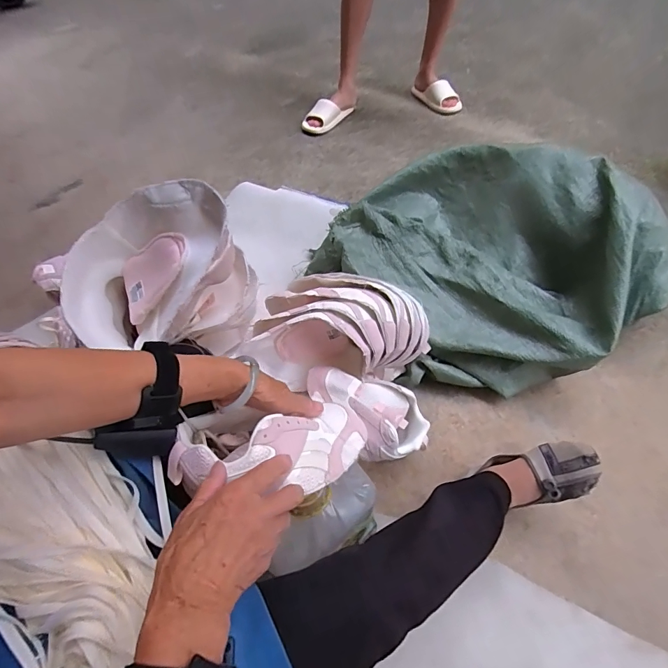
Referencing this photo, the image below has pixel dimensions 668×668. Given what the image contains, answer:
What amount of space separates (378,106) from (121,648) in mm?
1825

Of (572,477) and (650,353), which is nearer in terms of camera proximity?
(572,477)

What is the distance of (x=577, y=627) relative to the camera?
59.5cm

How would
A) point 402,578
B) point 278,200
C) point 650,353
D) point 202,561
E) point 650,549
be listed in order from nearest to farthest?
point 202,561, point 402,578, point 650,549, point 650,353, point 278,200

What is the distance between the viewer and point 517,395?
832 millimetres

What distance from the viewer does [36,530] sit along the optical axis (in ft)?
1.10

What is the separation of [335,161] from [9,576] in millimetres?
1400

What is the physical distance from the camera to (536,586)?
2.070 feet

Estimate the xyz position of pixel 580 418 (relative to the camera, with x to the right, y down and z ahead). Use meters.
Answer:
(0.500, 0.171, 0.795)

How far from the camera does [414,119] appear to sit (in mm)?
1551

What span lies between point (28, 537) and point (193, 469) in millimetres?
137

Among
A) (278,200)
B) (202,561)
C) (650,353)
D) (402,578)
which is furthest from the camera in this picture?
(278,200)

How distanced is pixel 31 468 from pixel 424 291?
0.71 metres

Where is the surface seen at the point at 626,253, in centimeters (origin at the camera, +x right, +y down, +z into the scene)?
(52.7, -14.5, 70.5)

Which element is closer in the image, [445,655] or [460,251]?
[445,655]

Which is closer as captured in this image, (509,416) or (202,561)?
(202,561)

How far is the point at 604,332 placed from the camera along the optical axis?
71.3cm

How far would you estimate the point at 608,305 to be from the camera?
27.64 inches

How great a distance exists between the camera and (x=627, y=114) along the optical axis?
1545 millimetres

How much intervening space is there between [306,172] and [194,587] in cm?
133.1

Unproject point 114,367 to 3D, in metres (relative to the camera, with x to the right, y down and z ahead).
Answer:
(-0.178, 0.027, 0.317)

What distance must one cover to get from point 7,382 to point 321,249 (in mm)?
800

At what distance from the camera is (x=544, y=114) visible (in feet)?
5.01
